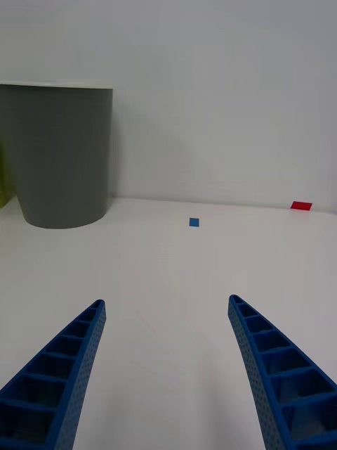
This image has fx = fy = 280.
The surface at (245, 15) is 14.1 inches above the table.
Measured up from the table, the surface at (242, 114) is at 7.8 inches.
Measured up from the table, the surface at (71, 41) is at 11.9 inches.
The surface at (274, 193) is 1.3 inches above the table.
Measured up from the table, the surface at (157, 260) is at 0.0 inches.
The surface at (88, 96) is 8.5 inches above the table.
